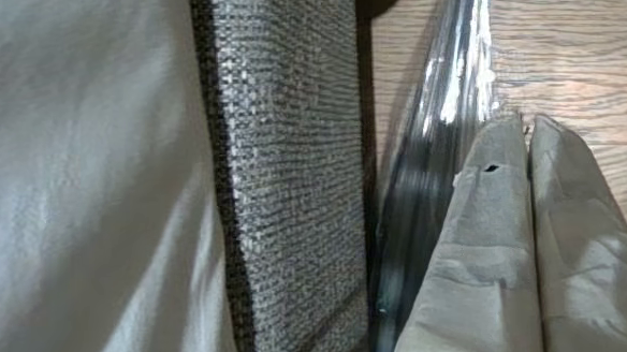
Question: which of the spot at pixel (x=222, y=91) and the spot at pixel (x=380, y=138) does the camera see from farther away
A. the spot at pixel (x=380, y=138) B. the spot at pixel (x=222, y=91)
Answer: A

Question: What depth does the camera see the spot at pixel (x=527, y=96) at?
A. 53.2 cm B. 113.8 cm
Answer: A

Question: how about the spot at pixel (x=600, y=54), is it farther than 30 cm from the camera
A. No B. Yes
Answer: B

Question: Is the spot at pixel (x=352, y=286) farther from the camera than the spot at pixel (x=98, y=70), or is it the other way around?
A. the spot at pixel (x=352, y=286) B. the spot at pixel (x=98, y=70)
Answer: A

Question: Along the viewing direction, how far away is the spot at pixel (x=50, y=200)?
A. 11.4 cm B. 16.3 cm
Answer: B

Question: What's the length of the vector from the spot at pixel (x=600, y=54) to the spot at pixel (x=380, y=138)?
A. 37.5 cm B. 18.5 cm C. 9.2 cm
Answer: B

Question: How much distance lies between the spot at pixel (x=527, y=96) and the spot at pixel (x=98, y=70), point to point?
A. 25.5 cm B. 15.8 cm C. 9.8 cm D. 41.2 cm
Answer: D

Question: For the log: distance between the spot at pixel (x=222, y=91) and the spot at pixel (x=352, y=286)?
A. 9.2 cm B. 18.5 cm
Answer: B

